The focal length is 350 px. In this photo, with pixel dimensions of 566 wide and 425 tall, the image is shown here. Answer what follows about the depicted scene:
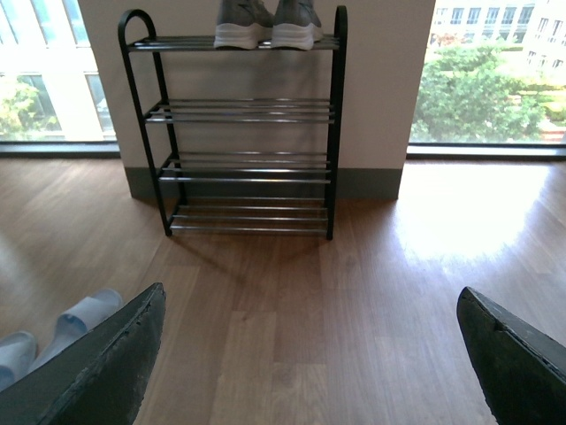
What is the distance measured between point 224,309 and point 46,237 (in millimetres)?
602

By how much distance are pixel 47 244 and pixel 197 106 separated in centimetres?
56.4

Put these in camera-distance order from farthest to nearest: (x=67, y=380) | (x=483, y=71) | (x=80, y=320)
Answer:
(x=483, y=71), (x=80, y=320), (x=67, y=380)

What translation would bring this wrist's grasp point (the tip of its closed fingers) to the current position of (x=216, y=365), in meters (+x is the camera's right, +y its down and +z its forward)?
(-0.135, 0.259, 0.565)

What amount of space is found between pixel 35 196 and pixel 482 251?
4.645 ft

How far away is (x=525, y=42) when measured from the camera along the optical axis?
121.0 cm

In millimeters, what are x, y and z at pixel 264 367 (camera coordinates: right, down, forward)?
(-34, 282, 661)

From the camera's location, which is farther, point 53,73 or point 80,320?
point 53,73

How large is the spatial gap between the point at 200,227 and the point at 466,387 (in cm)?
73.8

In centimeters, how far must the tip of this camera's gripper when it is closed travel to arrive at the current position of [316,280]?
76.4

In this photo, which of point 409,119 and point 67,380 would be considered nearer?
point 67,380

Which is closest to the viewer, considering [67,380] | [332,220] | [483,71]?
[67,380]

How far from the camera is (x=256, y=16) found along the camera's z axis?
67.8 centimetres

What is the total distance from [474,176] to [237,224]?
911 millimetres

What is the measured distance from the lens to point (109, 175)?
1.33 metres

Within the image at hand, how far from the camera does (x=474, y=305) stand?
91mm

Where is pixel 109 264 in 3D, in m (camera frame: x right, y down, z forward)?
(-0.445, 0.121, 0.897)

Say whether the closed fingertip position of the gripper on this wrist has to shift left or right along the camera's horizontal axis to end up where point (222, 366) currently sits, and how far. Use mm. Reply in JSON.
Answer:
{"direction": "left", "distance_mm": 123}

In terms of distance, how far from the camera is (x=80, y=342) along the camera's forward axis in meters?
0.07

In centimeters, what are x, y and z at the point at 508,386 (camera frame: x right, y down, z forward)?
(5.1, 3.8, 7.9)

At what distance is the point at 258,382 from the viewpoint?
635mm

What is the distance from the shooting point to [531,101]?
1.30 m

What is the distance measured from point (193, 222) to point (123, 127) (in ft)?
1.23

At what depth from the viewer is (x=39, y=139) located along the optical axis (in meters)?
1.47

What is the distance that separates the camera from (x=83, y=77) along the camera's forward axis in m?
1.35

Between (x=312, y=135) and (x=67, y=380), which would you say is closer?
(x=67, y=380)

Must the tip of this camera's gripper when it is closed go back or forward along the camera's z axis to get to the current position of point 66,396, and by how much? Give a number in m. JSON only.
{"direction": "back", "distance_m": 0.040}
